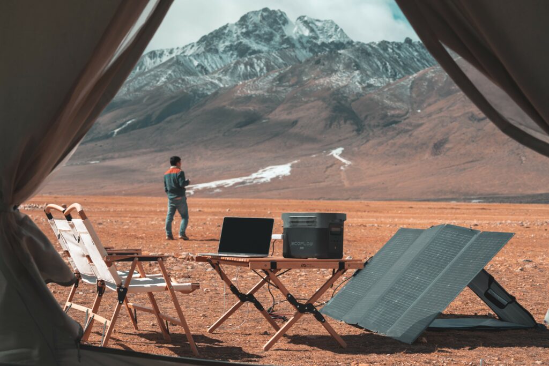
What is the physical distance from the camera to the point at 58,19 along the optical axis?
15.4 ft

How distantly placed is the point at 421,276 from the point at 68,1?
4000mm

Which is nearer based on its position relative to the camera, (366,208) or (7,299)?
(7,299)

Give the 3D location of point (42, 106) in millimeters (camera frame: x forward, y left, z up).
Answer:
(4633, 1534, 506)

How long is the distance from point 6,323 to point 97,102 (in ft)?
5.27

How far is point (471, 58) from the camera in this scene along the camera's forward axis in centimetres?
488

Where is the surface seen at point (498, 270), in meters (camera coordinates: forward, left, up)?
(11.46, -3.66, -1.44)

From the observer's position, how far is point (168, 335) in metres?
6.19

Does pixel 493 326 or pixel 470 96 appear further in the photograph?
pixel 493 326

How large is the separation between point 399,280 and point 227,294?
2789mm

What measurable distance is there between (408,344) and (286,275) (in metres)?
4.54

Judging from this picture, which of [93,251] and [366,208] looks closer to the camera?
[93,251]

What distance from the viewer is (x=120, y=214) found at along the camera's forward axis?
3191 cm

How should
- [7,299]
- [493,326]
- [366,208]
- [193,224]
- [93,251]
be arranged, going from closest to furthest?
[7,299] < [93,251] < [493,326] < [193,224] < [366,208]

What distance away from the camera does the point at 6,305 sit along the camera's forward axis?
4.49 m

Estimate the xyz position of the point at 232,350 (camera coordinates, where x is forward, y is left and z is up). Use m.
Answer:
(5.89, 0.35, -1.40)

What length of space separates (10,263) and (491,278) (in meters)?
4.37

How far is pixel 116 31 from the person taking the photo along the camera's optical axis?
4.78m

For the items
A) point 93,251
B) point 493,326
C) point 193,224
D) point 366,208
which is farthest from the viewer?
point 366,208

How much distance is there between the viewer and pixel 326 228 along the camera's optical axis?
5.79m

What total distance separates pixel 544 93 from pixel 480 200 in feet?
244

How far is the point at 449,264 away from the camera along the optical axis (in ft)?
21.5

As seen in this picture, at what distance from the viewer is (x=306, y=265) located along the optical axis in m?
5.77
